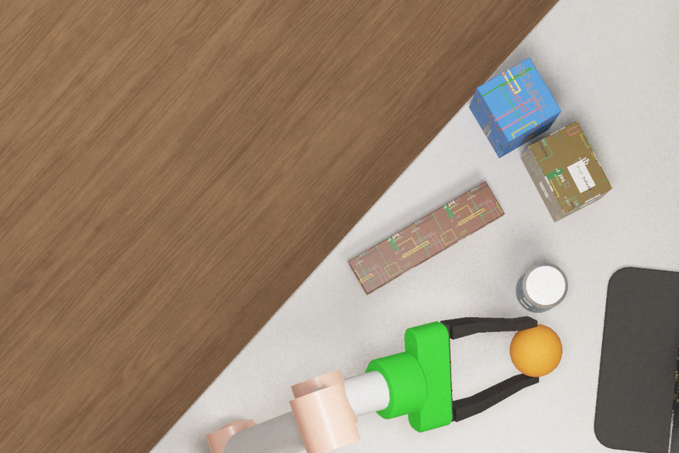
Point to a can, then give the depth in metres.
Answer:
[542, 287], 3.338 metres

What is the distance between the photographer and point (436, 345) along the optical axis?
318.8 cm

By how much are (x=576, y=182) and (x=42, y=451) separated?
1.169 metres

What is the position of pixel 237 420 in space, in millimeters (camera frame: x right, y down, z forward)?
(-122, 231, 3429)

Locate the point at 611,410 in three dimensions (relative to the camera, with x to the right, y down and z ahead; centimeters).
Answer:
(32.6, 22.0, 345.2)

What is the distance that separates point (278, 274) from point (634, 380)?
0.875 metres

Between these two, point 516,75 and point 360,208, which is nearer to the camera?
point 516,75

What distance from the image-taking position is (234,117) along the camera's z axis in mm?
4217

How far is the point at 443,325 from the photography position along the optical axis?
3196mm

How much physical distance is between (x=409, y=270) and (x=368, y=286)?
0.064 metres

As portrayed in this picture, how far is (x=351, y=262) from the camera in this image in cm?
343.3

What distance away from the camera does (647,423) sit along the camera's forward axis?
11.322ft

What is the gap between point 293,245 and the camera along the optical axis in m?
4.203

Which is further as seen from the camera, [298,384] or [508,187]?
[508,187]

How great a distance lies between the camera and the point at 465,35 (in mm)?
4226

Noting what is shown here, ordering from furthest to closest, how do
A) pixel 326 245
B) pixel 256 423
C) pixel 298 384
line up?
pixel 326 245
pixel 256 423
pixel 298 384

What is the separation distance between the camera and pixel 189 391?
13.739ft

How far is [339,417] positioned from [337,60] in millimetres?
1361
